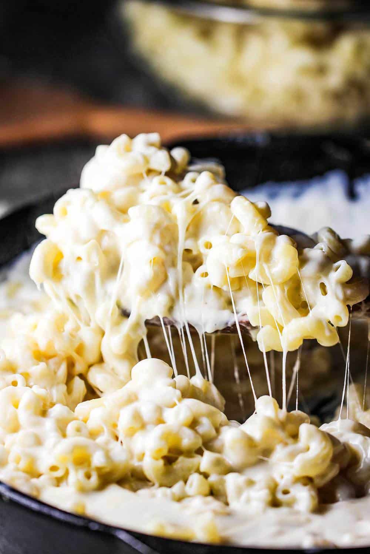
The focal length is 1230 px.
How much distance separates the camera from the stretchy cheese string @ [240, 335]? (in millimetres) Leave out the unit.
556
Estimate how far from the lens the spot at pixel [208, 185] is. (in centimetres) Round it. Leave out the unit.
58
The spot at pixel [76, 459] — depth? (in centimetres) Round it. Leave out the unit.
50
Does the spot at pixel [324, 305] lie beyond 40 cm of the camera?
Yes
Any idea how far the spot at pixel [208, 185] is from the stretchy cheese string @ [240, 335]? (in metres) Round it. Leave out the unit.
0.08
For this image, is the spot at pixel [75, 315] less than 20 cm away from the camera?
No
